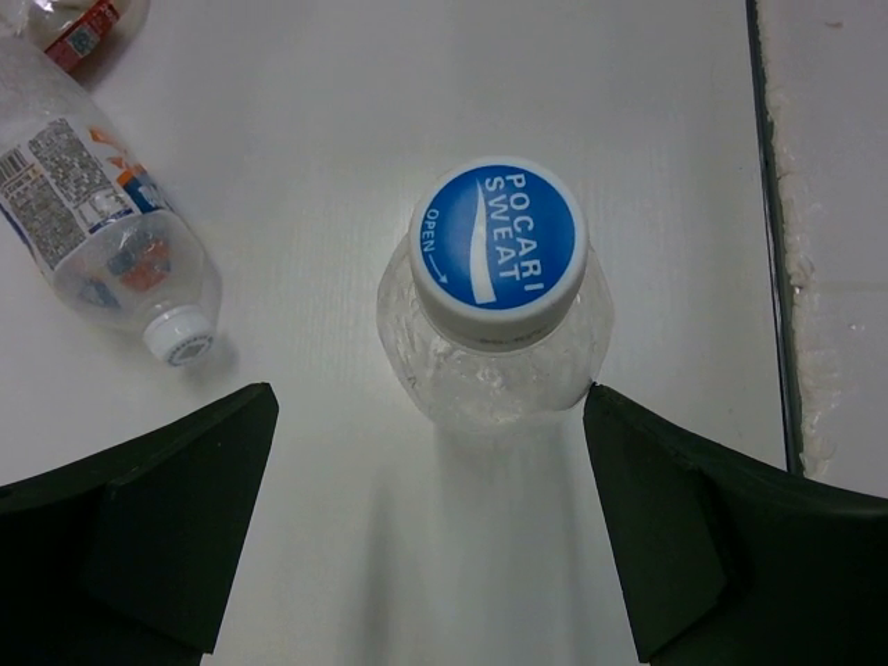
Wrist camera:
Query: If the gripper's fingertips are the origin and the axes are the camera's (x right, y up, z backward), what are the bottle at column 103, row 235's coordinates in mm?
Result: (-155, 64, -103)
